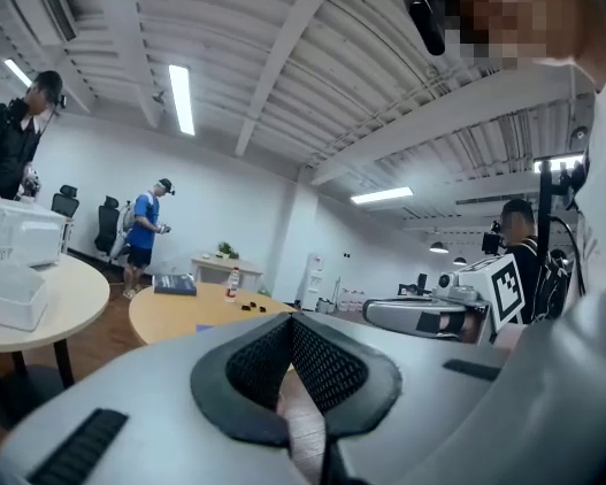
(1) Is the spot at (191, 183) less than 100 cm away from where the picture was taken?
Solution: no
(2) Taking 700 cm as the threshold, is the spot at (334, 240) beyond it from the camera?
Solution: no
(3) From this vantage point, how far off is the spot at (309, 245)? In centimetres, please. Round it.
Solution: 393 cm
